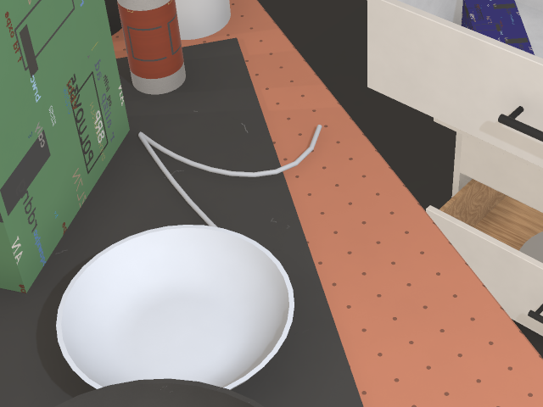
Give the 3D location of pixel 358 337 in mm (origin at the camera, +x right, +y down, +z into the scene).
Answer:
(53, 81, 648)

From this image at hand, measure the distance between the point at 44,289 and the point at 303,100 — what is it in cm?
25.4

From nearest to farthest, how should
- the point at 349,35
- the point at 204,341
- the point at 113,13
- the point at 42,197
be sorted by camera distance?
the point at 204,341 < the point at 42,197 < the point at 113,13 < the point at 349,35

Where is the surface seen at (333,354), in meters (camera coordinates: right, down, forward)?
(0.037, 0.090, 0.637)

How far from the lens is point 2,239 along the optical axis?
0.66 meters

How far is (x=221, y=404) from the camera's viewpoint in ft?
1.84

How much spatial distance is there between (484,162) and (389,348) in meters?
1.19

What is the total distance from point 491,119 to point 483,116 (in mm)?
13

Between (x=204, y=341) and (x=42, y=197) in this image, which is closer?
(x=204, y=341)

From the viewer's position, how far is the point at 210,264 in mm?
682

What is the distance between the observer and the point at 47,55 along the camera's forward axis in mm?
665

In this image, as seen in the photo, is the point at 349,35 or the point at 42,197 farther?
the point at 349,35

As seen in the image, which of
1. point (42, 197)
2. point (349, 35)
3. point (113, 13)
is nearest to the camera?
point (42, 197)

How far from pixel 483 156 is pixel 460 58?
472 mm

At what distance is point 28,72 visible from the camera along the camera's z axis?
2.118ft

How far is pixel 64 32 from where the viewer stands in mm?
682

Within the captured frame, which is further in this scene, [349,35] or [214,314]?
[349,35]

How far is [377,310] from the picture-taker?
2.175 feet

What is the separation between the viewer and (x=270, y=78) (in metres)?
0.85

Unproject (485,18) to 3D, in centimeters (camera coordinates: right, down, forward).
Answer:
(29.3, -25.3, 146.5)

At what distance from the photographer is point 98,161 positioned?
0.76 meters

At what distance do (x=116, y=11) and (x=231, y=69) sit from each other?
0.391 ft

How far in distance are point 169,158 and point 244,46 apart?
15.0cm
